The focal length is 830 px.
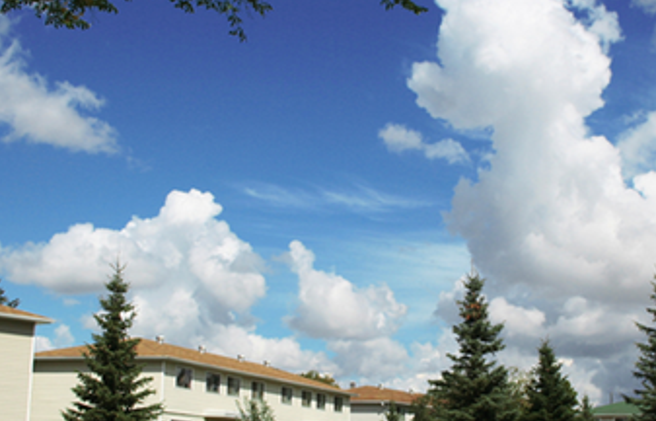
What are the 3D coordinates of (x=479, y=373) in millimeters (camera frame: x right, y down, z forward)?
(5430, 5794, 29238)

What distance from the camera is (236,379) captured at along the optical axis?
5043 centimetres

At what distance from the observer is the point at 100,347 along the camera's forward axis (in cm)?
3174

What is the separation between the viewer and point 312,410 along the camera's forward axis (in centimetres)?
5796

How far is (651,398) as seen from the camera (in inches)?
1187

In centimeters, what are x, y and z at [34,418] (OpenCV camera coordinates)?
(-1592, 1131, 4630)

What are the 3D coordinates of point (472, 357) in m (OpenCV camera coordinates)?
(5.22, 5.30, 29.62)

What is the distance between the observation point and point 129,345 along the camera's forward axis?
3207cm

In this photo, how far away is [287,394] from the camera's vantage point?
55374 millimetres

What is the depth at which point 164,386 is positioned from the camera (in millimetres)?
43912

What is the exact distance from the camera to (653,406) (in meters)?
30.1

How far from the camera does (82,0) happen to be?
425 inches
